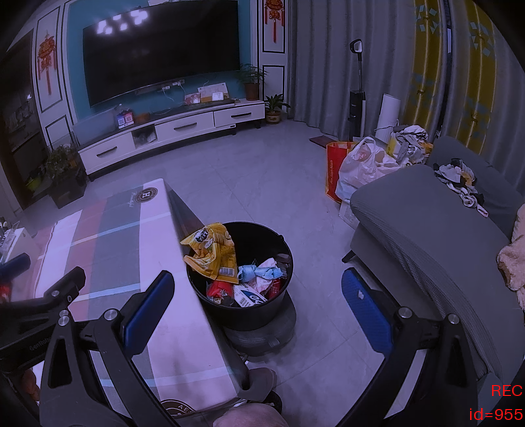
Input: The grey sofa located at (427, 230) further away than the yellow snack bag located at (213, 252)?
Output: Yep.
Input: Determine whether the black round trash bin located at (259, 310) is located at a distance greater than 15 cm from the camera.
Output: Yep.
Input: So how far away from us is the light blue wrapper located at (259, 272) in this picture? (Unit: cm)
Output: Around 43.7 cm.
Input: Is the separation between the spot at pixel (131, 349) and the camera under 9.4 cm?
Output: Yep.
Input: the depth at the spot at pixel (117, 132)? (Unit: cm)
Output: Around 142.8 cm.
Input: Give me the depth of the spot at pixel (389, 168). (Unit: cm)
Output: Around 82.5 cm.
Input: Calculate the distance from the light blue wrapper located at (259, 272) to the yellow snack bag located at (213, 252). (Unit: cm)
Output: Around 11.9 cm.
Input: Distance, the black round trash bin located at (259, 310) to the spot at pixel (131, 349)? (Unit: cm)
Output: Around 31.5 cm.
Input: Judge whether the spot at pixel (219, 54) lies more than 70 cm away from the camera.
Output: Yep.
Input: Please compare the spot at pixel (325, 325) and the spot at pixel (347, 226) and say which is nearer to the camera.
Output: The spot at pixel (325, 325).
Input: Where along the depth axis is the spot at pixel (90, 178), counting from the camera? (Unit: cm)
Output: Around 151.6 cm.
